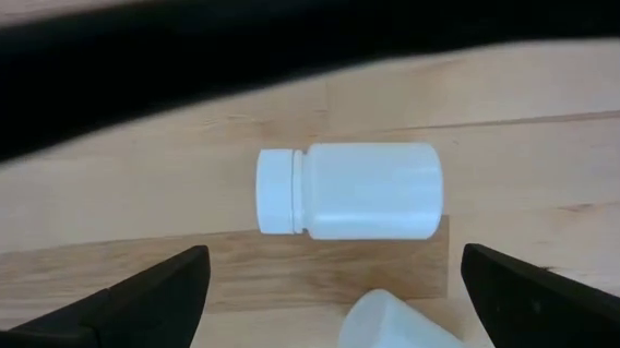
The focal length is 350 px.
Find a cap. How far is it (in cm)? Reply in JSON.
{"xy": [274, 167], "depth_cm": 13.7}
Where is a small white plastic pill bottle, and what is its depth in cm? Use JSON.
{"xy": [346, 191], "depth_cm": 13.4}
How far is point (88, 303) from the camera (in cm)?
6.9
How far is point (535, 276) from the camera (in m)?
0.080
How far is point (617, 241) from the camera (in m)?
0.178
